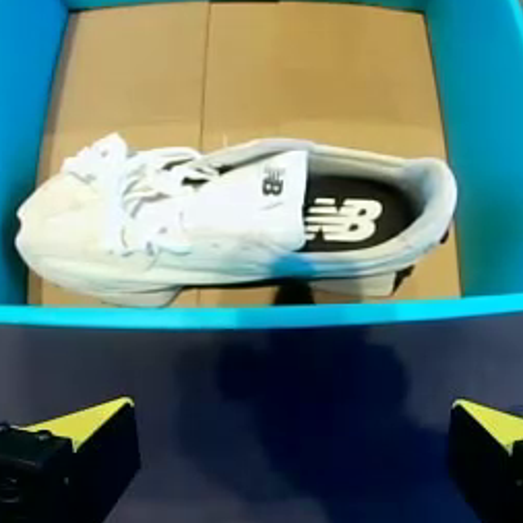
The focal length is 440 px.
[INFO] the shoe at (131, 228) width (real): 7.6cm
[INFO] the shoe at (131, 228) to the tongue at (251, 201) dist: 7.4cm
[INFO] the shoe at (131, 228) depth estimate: 23.5cm
